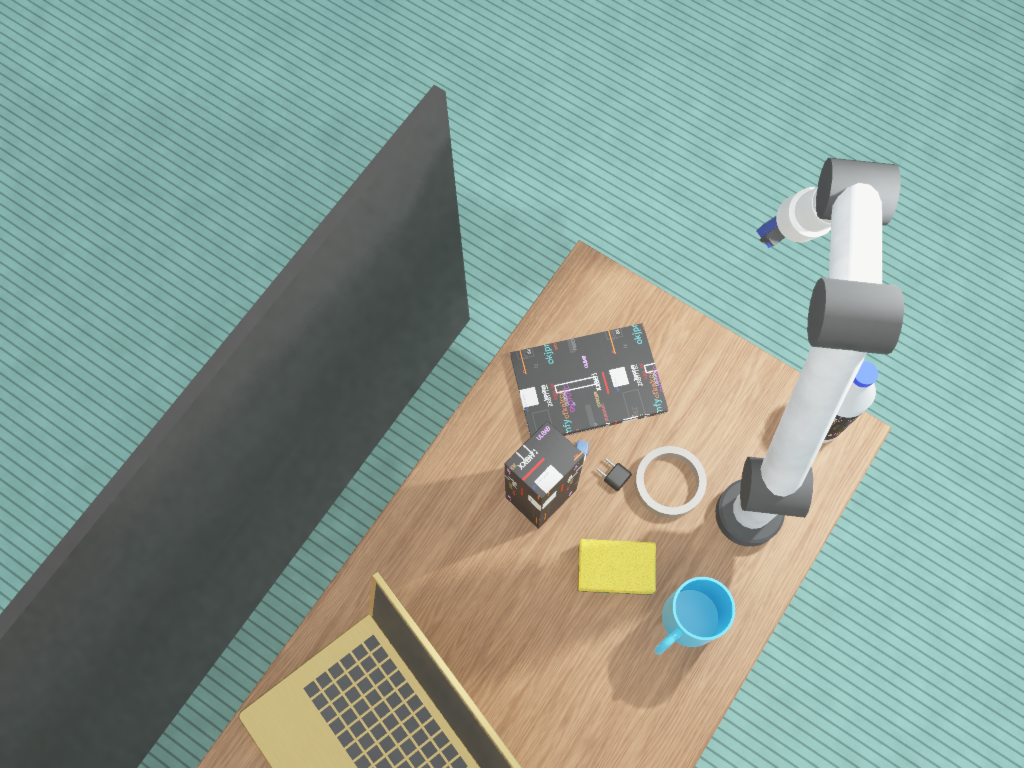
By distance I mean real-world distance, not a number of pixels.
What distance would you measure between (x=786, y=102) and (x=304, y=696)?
1752 millimetres

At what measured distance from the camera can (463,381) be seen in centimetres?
219.8

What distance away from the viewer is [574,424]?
146.0 cm

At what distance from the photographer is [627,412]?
146.6cm

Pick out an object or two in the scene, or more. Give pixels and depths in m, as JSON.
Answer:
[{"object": "book", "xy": [589, 381], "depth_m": 1.481}, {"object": "box", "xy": [542, 474], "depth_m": 1.259}]

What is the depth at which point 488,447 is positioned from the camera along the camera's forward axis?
1465 millimetres

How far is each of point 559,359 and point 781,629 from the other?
0.873 metres

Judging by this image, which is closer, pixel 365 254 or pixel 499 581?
pixel 499 581

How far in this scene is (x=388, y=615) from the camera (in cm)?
126.2

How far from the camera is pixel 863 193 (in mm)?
1118

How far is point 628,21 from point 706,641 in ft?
5.503

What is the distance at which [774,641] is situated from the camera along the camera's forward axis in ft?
6.641

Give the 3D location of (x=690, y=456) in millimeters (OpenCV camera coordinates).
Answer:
(245, 100, 1435)

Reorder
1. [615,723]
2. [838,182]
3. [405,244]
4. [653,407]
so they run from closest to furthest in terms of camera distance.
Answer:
[838,182], [615,723], [653,407], [405,244]

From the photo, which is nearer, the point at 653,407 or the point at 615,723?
the point at 615,723

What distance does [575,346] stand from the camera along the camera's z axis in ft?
4.915

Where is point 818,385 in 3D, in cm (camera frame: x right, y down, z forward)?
(31.5, 0.2, 107.4)

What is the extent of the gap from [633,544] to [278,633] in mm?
930
